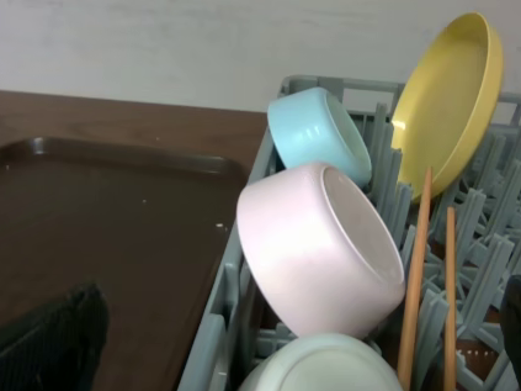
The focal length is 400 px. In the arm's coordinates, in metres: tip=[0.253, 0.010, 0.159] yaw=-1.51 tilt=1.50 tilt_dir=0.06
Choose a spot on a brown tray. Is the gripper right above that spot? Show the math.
Brown tray: pixel (65, 212)
Where the gripper would land: below the picture
Gap right in the picture ~ -0.217 m
Gap up in the picture ~ 0.244 m
Picture right, in the arm's axes = (cos(yaw), sin(yaw)) = (cos(-1.51), sin(-1.51)) = (0.061, -0.998)
Picture up, in the arm's axes = (-sin(yaw), cos(yaw)) = (0.998, 0.061)
Move = gap right * picture right + gap up * picture up = -0.217 * (0.061, -0.998) + 0.244 * (0.998, 0.061) = (0.230, 0.231) m
New position = tip + move = (0.253, 0.010) + (0.230, 0.231) = (0.483, 0.241) m
Distance to move = sqrt(0.230**2 + 0.231**2) = 0.326 m
Lined up (within 0.02 m)? 0.326 >= 0.02, so no
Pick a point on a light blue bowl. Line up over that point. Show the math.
Light blue bowl: pixel (314, 131)
Where the gripper would land: below the picture
Gap right in the picture ~ 0.015 m
Gap up in the picture ~ 0.229 m
Picture right, in the arm's axes = (cos(yaw), sin(yaw)) = (cos(-1.51), sin(-1.51)) = (0.061, -0.998)
Picture up, in the arm's axes = (-sin(yaw), cos(yaw)) = (0.998, 0.061)
Move = gap right * picture right + gap up * picture up = 0.015 * (0.061, -0.998) + 0.229 * (0.998, 0.061) = (0.229, -0.001) m
New position = tip + move = (0.253, 0.010) + (0.229, -0.001) = (0.482, 0.009) m
Distance to move = sqrt(0.229**2 + (-0.001)**2) = 0.229 m
Lined up already (within 0.02 m)? 0.229 >= 0.02, so no
